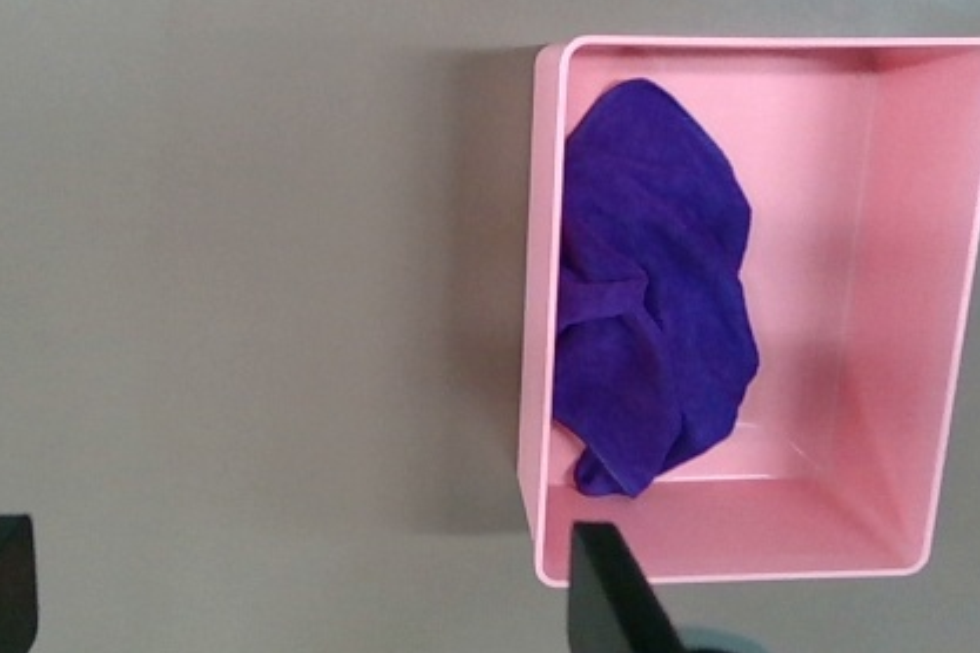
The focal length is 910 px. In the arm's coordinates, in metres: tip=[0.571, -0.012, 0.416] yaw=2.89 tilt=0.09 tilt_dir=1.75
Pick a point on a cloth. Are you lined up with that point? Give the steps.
Cloth: pixel (656, 353)
Going straight down, the gripper lands at: (323, 175)
Error right in the picture ≈ 0.206 m
Error up in the picture ≈ -0.109 m
Picture right, in the arm's axes = (cos(yaw), sin(yaw)) = (cos(2.89), sin(2.89)) = (-0.969, 0.249)
Picture up, in the arm's axes = (-sin(yaw), cos(yaw)) = (-0.249, -0.969)
Move = error right × picture right + error up × picture up = 0.206 × (-0.969, 0.249) + (-0.109) × (-0.249, -0.969) = (-0.172, 0.157) m
Target = tip + move = (0.571, -0.012) + (-0.172, 0.157) = (0.399, 0.145) m
Length of the move = √((-0.172)² + 0.157²) = 0.233 m
Lined up (within 0.02 m)? 0.233 ≥ 0.02, so no
